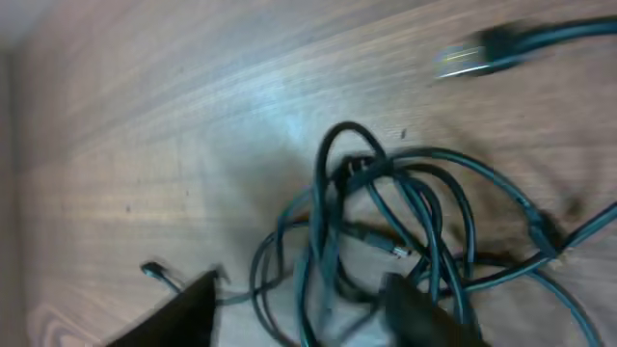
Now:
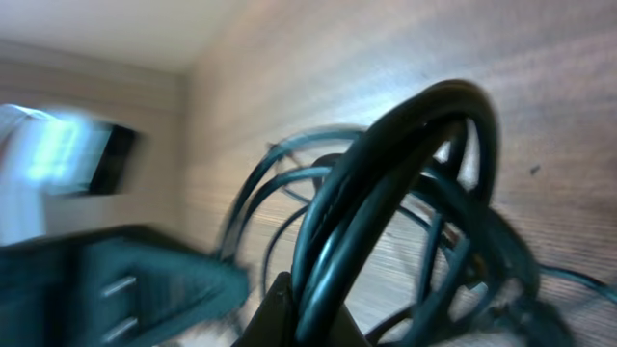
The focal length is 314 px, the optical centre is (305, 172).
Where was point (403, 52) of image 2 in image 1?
[285, 15]
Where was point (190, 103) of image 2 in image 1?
[25, 89]
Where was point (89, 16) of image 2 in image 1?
out of view
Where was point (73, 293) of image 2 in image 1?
out of view
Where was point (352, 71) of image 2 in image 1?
[232, 38]
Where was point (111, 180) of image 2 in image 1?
moved
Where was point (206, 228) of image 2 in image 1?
[63, 243]
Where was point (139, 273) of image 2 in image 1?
out of view
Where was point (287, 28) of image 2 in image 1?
out of view
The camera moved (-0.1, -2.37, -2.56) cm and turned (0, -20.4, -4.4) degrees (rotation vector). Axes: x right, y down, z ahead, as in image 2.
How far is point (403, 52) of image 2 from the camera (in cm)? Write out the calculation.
Same point in image 1: (285, 15)
Lens distortion: small
Without the rotation = (285, 15) rotated by (0, 20.4, 4.4) degrees = (413, 11)
Parallax in y = 11 - 52 = -41 px
Pixels from centre = 11 - 172 = -161 px
Depth = (focal length * move down - pixels from centre * move ahead) / parallax = (314 * (-2.37) - (-161) * (-2.56)) / (-41) = (-744.18 - 412.16) / (-41) = -1156.34 / (-41) = 28.2 cm
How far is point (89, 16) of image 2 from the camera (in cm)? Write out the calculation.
Same point in image 1: out of view, so can't triangulate
Depth ≈ 61.9 cm
